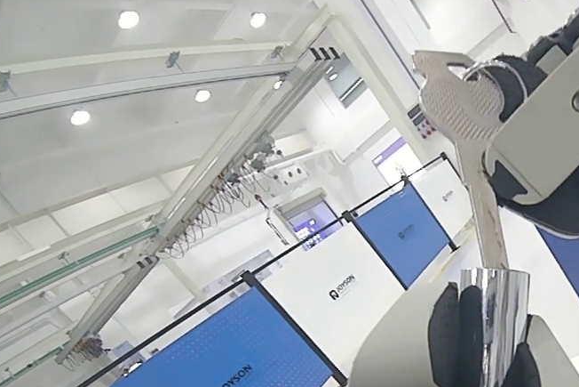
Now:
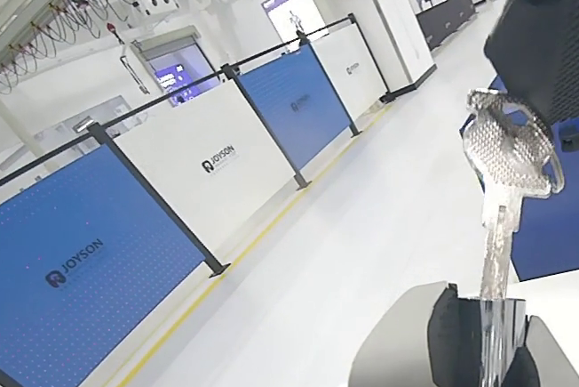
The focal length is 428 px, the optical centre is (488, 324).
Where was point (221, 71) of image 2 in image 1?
[342, 217]
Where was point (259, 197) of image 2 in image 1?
[376, 315]
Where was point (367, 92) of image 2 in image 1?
[461, 213]
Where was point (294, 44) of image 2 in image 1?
[398, 186]
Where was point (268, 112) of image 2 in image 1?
[381, 243]
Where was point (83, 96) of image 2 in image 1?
[239, 254]
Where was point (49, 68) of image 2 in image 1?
[212, 235]
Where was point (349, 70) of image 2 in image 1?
[445, 198]
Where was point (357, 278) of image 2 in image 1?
hidden
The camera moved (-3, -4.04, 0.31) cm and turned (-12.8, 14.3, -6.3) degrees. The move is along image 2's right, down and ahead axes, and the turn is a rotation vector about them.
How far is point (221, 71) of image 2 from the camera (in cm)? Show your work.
Same point in image 1: (342, 217)
Lens distortion: too large to triangulate
Estimated depth: about 350.6 cm
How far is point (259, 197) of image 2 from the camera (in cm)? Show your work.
Same point in image 1: (376, 315)
Lens distortion: small
Without the rotation = (376, 315) rotated by (12.8, -14.3, 6.3) degrees = (252, 190)
Disparity in x = 252 - 259 = -7 px, too small to triangulate
Estimated depth: about 371.1 cm
